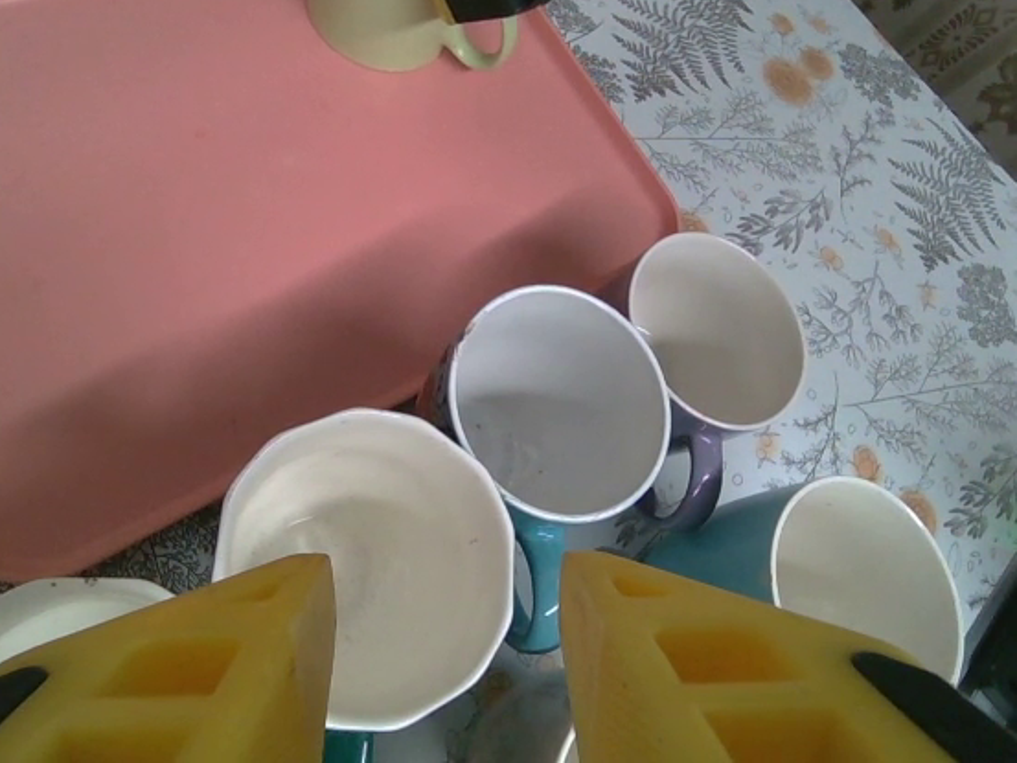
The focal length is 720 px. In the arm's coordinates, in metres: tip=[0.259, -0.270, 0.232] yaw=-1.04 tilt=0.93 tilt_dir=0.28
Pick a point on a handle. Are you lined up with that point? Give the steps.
Handle: at (532, 633)
Where the gripper would land, going straight down: (279, 633)
Offset right in the picture ≈ 0.078 m
Offset up in the picture ≈ -0.002 m
Picture right, in the arm's axes = (cos(yaw), sin(yaw)) = (cos(-1.04), sin(-1.04)) = (0.506, -0.862)
Picture up, in the arm's axes = (-sin(yaw), cos(yaw)) = (0.862, 0.506)
Move = offset right · picture right + offset up · picture up = 0.078 · (0.506, -0.862) + (-0.002) · (0.862, 0.506) = (0.038, -0.068) m
Target = tip + move = (0.259, -0.270) + (0.038, -0.068) = (0.297, -0.338) m
Length of the move = √(0.038² + (-0.068)²) = 0.078 m
Lined up (within 0.02 m)? 0.078 ≥ 0.02, so no
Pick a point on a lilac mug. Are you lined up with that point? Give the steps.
Lilac mug: at (716, 320)
Where the gripper would land, going straight down: (279, 633)
Offset right in the picture ≈ 0.190 m
Offset up in the picture ≈ 0.136 m
Picture right, in the arm's axes = (cos(yaw), sin(yaw)) = (cos(-1.04), sin(-1.04)) = (0.506, -0.862)
Picture up, in the arm's axes = (-sin(yaw), cos(yaw)) = (0.862, 0.506)
Move = offset right · picture right + offset up · picture up = 0.190 · (0.506, -0.862) + 0.136 · (0.862, 0.506) = (0.213, -0.095) m
Target = tip + move = (0.259, -0.270) + (0.213, -0.095) = (0.472, -0.365) m
Length of the move = √(0.213² + (-0.095)²) = 0.233 m
Lined up (within 0.02 m)? 0.233 ≥ 0.02, so no
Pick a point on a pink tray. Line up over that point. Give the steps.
Pink tray: at (153, 234)
Where the gripper would land, going straight down: (279, 633)
Offset right in the picture ≈ -0.070 m
Offset up in the picture ≈ 0.165 m
Picture right, in the arm's axes = (cos(yaw), sin(yaw)) = (cos(-1.04), sin(-1.04)) = (0.506, -0.862)
Picture up, in the arm's axes = (-sin(yaw), cos(yaw)) = (0.862, 0.506)
Move = offset right · picture right + offset up · picture up = -0.070 · (0.506, -0.862) + 0.165 · (0.862, 0.506) = (0.107, 0.144) m
Target = tip + move = (0.259, -0.270) + (0.107, 0.144) = (0.366, -0.126) m
Length of the move = √(0.107² + 0.144²) = 0.179 m
Lined up before moving (within 0.02 m)? 0.179 ≥ 0.02, so no
